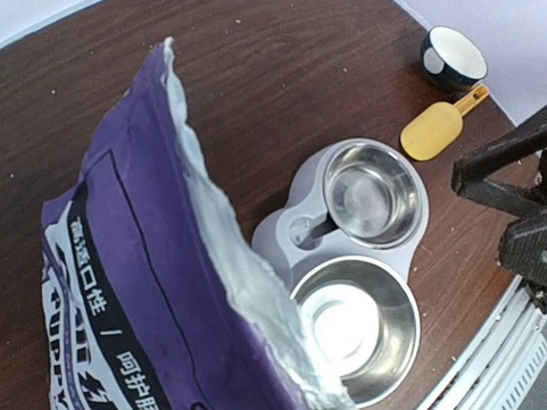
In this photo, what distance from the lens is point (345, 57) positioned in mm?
544

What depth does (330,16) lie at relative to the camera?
57.9cm

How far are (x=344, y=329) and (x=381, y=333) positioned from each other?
0.127 feet

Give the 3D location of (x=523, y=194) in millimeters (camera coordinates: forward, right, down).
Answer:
(160, 122, -7)

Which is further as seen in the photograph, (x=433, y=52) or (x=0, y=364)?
(x=433, y=52)

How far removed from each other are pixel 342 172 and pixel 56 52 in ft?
1.352

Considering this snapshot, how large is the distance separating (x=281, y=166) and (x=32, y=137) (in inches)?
11.83

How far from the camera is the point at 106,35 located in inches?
18.47

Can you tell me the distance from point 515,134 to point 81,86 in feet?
1.520

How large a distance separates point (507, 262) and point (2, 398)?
1.371ft

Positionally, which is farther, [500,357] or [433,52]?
[433,52]

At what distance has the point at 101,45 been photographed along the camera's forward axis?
18.10 inches

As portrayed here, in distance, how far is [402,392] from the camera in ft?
1.219

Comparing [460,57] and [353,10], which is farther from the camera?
[353,10]

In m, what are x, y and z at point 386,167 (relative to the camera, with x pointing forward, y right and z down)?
(0.431, 0.130, -0.044)

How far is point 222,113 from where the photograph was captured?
0.454 m

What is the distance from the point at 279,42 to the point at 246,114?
0.147 metres

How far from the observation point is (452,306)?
426 millimetres

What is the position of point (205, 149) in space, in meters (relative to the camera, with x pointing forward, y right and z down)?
(0.430, -0.077, -0.064)

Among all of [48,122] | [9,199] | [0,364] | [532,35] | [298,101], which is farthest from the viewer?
[532,35]

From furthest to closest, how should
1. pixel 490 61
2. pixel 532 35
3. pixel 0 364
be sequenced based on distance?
1. pixel 490 61
2. pixel 532 35
3. pixel 0 364

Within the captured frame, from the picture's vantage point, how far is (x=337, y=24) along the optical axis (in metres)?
0.574

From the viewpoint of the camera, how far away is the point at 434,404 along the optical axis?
37.3 centimetres
